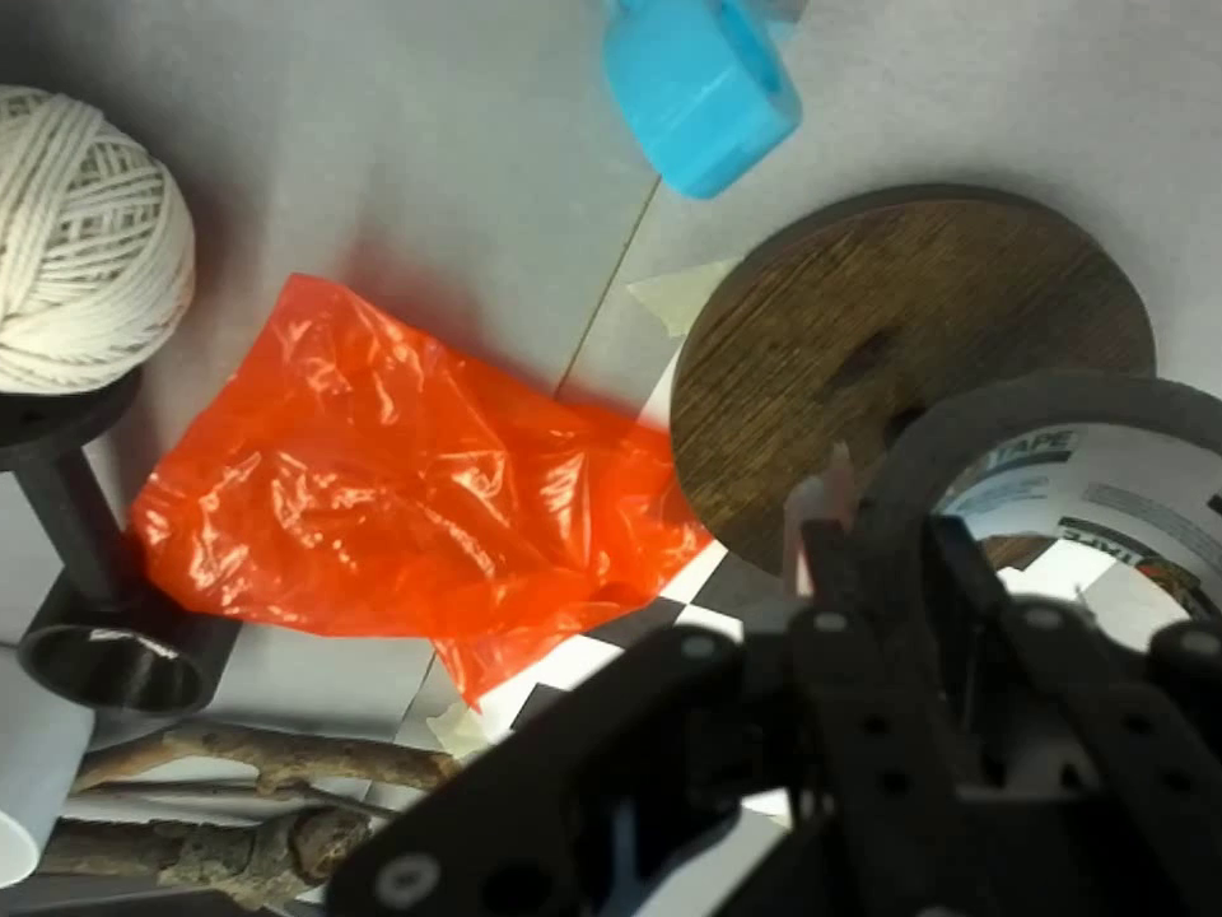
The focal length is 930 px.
Width-wise, the orange plastic bag comes in at 17.9 centimeters.
Checking the orange plastic bag against the yarn ball, the farther from the camera turns out to be the orange plastic bag.
